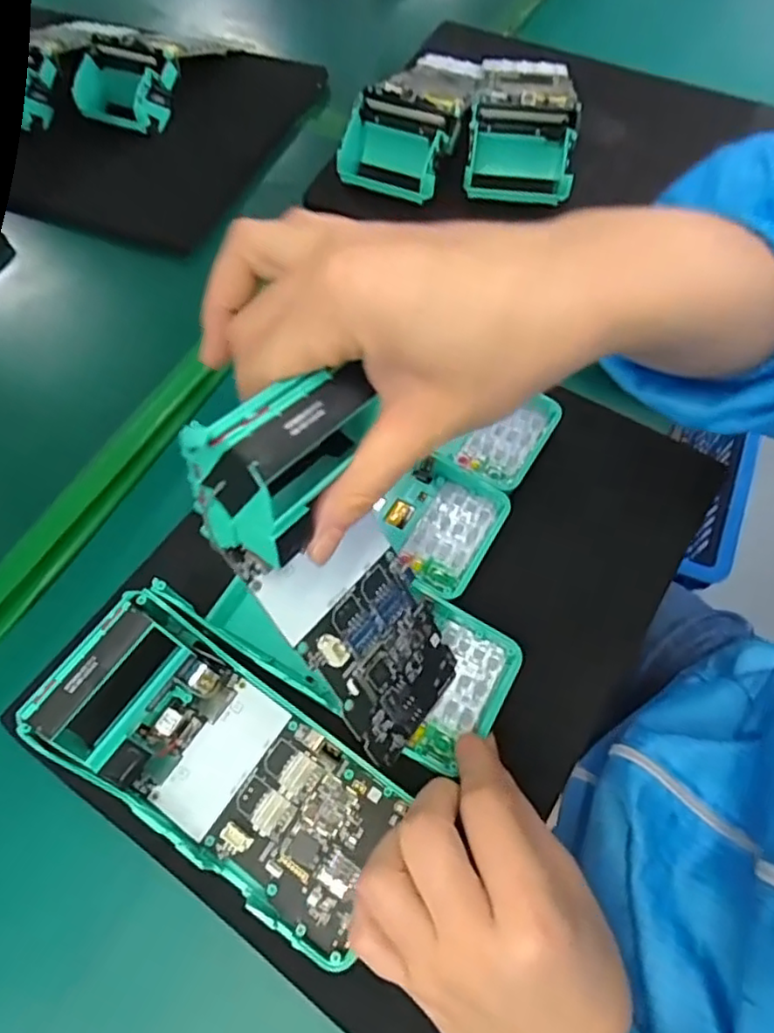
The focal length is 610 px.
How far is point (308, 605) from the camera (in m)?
0.221
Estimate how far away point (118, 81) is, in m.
0.469
